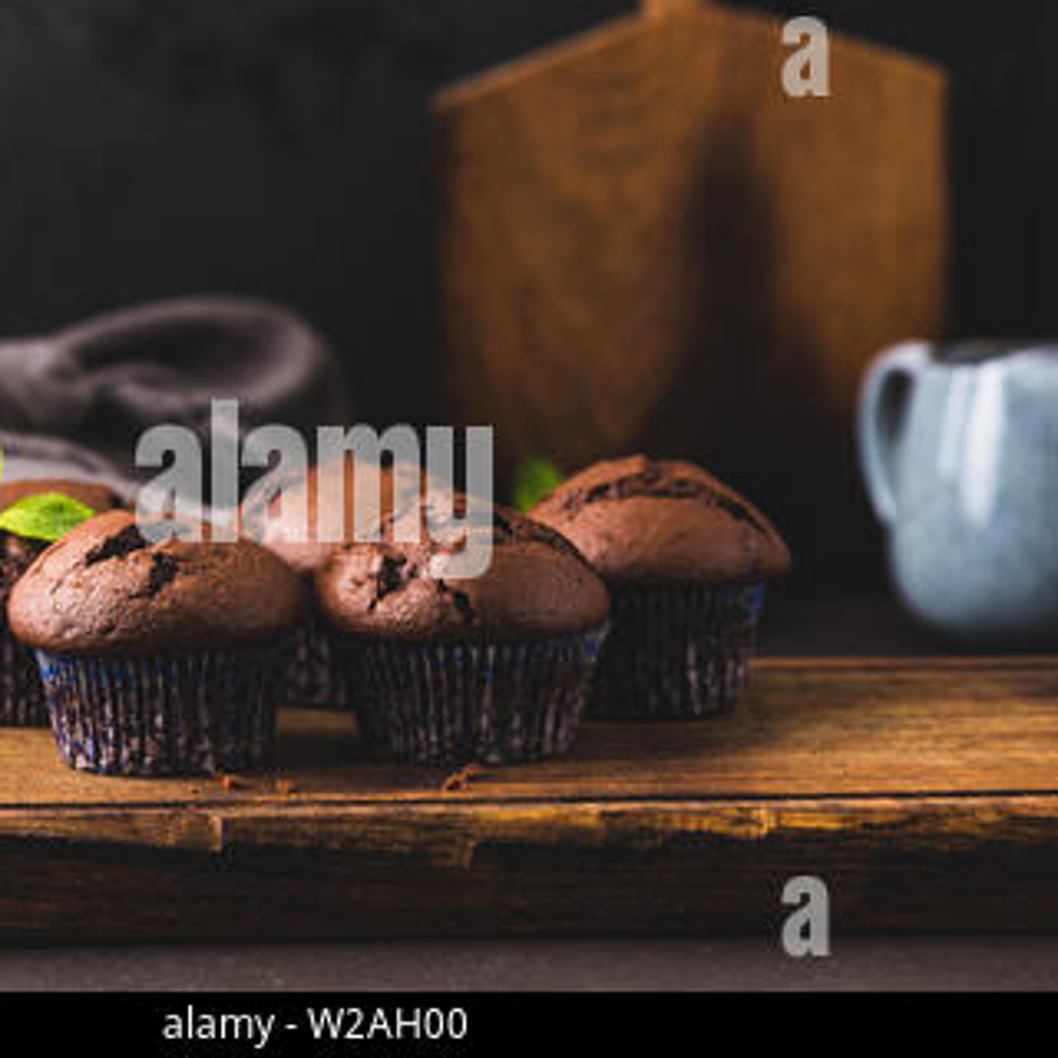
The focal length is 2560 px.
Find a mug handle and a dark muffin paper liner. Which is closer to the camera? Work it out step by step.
Mug handle: pixel (887, 418), depth ~ 86.8 cm
Dark muffin paper liner: pixel (471, 699), depth ~ 62.7 cm
Comparison: 62.7 < 86.8
Closer: dark muffin paper liner
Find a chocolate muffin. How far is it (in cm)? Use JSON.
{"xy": [157, 646], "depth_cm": 61.5}
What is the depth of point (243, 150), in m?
1.025
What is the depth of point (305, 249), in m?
1.038
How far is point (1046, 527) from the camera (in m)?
0.784
